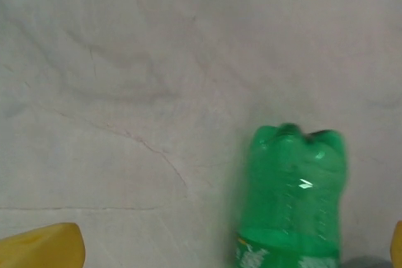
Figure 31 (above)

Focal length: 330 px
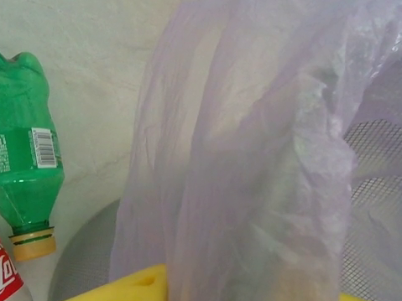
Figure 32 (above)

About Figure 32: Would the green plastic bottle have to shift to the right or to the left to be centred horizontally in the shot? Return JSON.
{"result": "right"}

